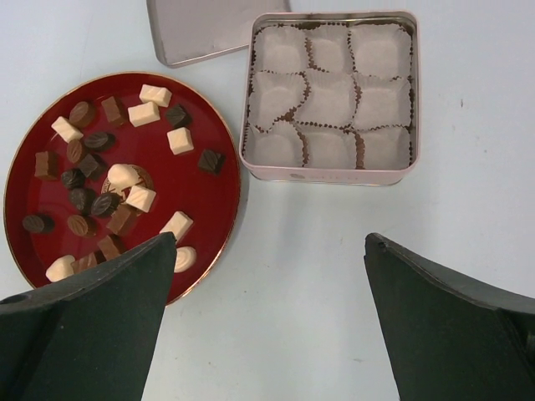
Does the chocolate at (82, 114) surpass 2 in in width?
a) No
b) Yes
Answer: a
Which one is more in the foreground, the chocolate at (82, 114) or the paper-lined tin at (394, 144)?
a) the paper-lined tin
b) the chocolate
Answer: a
